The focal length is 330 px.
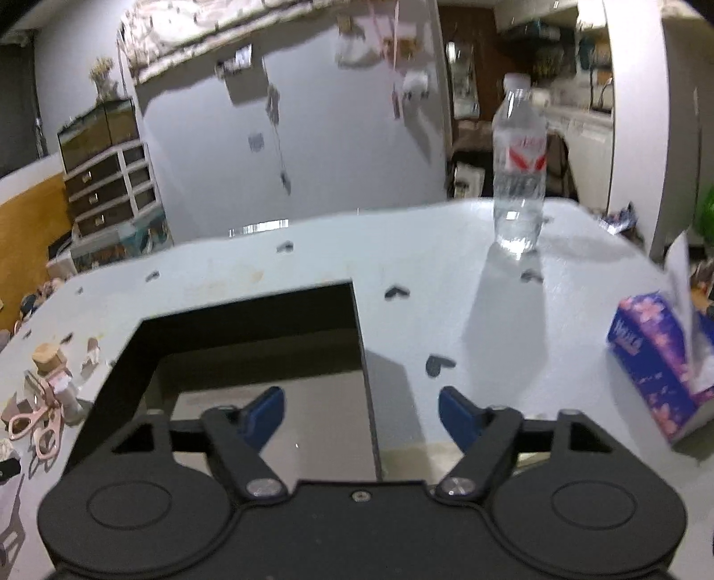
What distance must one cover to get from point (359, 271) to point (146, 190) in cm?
111.6

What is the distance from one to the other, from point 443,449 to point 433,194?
3.561ft

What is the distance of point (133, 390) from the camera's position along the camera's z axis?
0.704ft

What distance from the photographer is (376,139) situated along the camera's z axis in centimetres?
103.0

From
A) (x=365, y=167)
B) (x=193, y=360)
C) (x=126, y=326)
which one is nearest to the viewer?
(x=193, y=360)

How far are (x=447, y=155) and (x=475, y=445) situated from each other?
116.0 centimetres

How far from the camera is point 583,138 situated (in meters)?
1.50

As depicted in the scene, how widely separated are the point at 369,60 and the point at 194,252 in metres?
0.84

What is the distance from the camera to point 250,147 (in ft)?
3.39

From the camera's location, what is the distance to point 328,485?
0.06 meters

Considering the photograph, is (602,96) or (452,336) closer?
(452,336)

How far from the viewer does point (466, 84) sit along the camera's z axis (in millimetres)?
2478

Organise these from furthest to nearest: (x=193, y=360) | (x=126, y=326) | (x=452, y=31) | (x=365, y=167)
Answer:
(x=452, y=31)
(x=365, y=167)
(x=126, y=326)
(x=193, y=360)

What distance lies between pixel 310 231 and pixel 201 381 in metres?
0.33

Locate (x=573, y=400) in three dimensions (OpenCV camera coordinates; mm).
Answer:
(156, 68, 206)

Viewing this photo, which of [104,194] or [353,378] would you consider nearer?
[353,378]

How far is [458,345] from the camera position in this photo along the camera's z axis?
275 millimetres

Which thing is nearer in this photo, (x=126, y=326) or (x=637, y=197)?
(x=126, y=326)

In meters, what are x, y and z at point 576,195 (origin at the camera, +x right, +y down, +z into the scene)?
(0.811, -0.436, 1.029)

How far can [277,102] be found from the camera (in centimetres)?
94.5

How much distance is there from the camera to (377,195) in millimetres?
1142

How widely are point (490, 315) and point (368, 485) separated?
0.28 metres

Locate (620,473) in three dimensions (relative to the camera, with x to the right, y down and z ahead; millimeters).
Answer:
(53, 34, 48)
